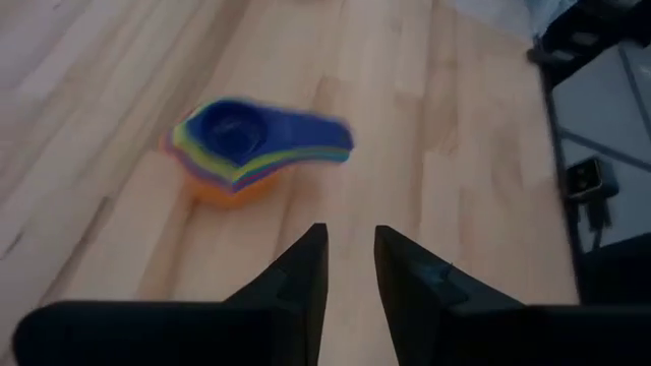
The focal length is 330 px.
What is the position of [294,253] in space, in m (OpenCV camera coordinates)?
(-0.008, 0.016, 0.080)

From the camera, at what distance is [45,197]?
25.5cm

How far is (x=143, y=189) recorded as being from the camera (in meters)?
0.28

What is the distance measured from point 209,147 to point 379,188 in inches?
7.15

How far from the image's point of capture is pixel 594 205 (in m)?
0.38

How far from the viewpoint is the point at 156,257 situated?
26.0cm

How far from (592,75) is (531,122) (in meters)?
2.42

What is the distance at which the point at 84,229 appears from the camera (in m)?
0.25

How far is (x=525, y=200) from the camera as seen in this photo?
39.9 centimetres

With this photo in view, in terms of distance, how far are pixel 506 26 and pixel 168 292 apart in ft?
2.06

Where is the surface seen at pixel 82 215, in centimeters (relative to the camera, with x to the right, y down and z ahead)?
(-19.3, 2.3, 25.8)

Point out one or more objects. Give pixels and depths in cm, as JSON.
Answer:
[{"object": "measuring cups", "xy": [249, 147], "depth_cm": 25.2}]

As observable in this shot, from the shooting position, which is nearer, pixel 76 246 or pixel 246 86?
pixel 76 246

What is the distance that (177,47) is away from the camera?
1.145 ft

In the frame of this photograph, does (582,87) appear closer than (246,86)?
No

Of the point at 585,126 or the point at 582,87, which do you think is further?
the point at 582,87

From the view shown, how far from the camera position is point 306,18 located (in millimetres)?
424

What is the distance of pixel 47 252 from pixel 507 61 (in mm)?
612
